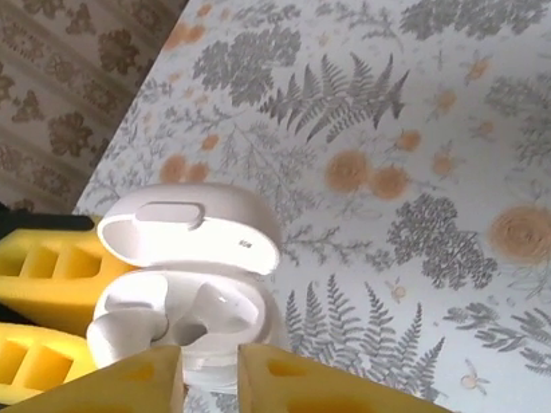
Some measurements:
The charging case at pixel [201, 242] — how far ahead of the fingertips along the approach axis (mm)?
Roughly 28 millimetres
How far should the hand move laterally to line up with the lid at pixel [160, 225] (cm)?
1.0 centimetres left
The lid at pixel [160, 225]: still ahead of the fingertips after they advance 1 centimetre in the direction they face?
Yep
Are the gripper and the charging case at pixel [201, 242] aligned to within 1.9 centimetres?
Yep
